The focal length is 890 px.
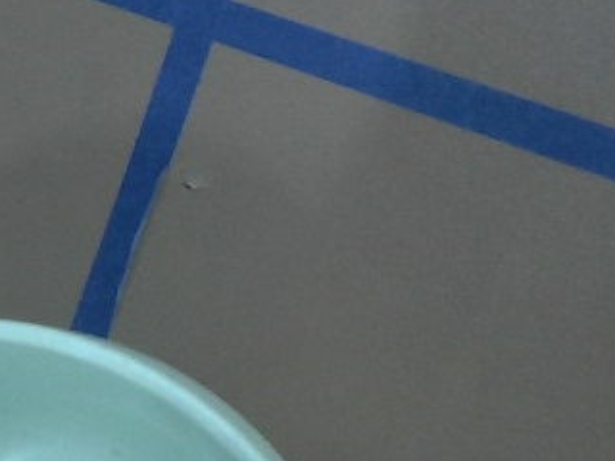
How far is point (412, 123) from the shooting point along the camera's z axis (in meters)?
0.19

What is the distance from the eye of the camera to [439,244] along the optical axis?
0.19m

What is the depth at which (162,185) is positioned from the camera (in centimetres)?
20.7

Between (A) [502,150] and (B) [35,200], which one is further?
(B) [35,200]

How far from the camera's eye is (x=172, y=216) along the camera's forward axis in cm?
20.7

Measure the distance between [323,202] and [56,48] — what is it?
0.246ft

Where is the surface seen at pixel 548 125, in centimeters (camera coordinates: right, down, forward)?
(5.1, -2.2, 18.8)

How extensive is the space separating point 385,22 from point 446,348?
73 millimetres

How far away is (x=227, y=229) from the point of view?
0.20 metres

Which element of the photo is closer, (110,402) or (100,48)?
(110,402)

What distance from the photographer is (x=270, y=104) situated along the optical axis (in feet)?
0.66

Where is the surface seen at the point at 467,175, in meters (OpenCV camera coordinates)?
(0.035, -0.012, 0.192)

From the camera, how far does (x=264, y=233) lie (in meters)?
0.20

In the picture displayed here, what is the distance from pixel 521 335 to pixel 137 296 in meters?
0.09

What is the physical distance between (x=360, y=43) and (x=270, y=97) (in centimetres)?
2.4

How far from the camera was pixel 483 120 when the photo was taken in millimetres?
191

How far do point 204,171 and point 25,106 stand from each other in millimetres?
48

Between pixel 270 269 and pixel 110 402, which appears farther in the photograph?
pixel 270 269

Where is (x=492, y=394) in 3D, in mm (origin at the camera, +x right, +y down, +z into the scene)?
(40, 35, 193)

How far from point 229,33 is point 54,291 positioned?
0.246 feet

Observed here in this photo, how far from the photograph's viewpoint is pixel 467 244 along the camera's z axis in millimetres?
193
